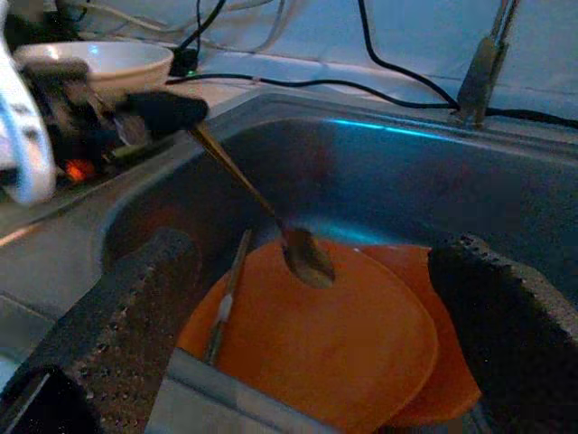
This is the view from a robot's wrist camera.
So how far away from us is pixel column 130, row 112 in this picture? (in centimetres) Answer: It's 22.9 centimetres away.
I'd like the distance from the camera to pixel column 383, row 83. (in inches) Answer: That's 18.7 inches.
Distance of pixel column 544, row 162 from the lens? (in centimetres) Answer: It's roughly 36.6 centimetres from the lens.
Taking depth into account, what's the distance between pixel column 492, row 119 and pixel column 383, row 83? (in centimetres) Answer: Roughly 14.1 centimetres.
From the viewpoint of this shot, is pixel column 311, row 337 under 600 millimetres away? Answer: yes
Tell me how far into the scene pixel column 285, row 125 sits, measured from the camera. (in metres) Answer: That's 0.432 metres.
